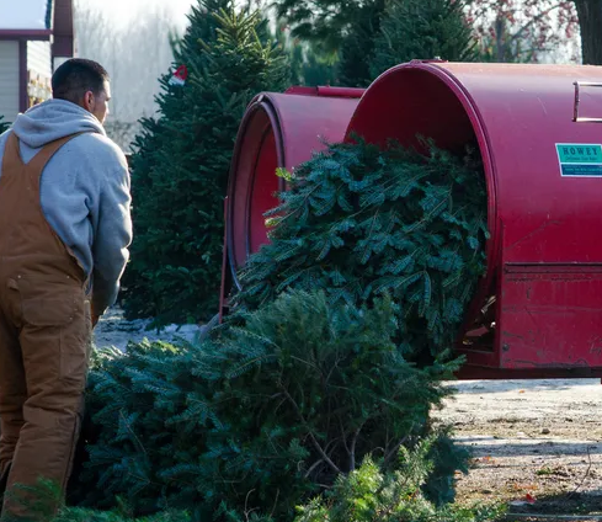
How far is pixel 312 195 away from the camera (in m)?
9.86

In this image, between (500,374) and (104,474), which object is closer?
(104,474)

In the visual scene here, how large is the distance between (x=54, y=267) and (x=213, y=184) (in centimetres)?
1253

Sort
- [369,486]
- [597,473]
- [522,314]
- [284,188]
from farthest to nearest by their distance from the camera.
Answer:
[284,188]
[597,473]
[522,314]
[369,486]

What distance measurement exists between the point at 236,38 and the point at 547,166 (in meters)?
12.0

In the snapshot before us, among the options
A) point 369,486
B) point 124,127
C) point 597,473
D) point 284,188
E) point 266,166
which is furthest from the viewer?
point 124,127

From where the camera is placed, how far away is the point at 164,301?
20379 millimetres

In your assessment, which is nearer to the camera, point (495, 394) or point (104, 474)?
point (104, 474)

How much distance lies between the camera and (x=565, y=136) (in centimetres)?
932

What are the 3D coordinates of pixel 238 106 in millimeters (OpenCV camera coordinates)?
(-608, -1497, 20405)

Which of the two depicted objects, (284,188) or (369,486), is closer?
(369,486)

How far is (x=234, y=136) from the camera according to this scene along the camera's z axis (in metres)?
20.4

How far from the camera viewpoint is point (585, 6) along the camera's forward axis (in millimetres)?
21992

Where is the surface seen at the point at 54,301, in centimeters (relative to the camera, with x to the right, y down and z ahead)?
(-90, 15, 769)

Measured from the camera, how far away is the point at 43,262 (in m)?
7.72

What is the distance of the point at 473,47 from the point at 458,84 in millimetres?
11240

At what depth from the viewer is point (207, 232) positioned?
66.4ft

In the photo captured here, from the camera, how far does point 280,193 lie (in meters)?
10.3

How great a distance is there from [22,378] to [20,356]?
0.34 feet

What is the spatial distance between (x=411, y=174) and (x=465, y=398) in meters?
7.17

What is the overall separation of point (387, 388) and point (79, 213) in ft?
4.30

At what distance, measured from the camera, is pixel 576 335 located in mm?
9179

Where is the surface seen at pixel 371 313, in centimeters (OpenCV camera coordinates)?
(26, 20, 790)
